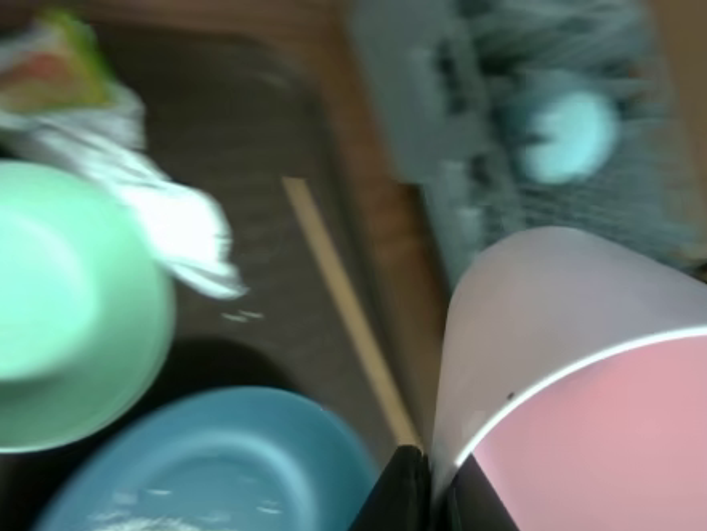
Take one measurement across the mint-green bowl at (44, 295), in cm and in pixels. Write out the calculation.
Actual size ≈ 12.0 cm
Edges: (42, 167), (42, 448)
Size in pixels = 448 - 167 = 281 px
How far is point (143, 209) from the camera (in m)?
0.296
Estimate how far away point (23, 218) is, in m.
0.245
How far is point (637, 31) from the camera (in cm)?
76.6
